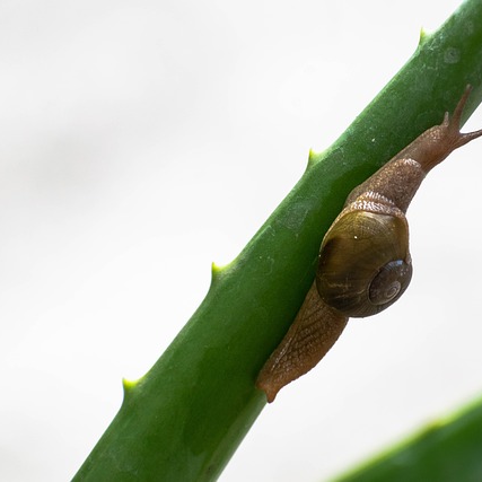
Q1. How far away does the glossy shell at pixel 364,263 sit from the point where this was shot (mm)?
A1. Approximately 152 millimeters.

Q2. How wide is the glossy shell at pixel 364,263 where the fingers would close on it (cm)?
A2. Approximately 1.2 centimeters.

